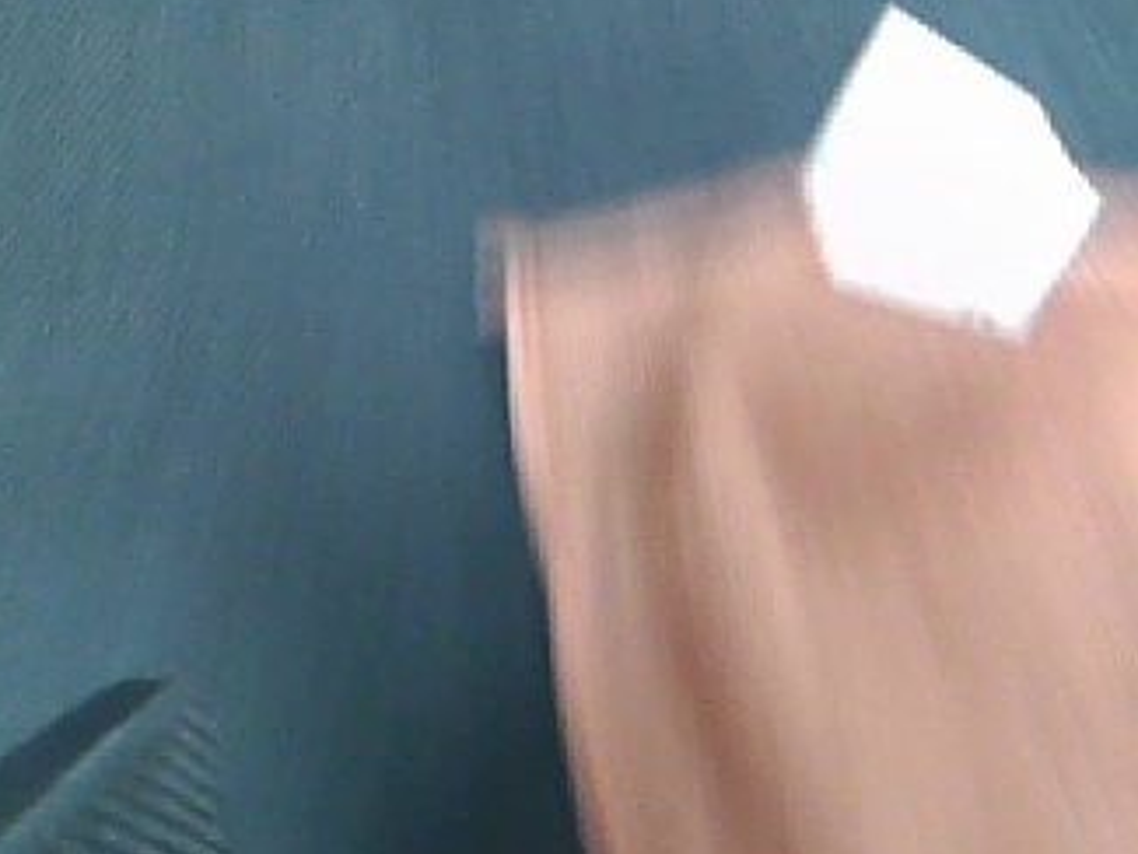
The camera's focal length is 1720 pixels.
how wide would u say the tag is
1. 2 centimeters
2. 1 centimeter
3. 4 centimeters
3

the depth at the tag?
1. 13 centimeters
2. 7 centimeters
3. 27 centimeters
3

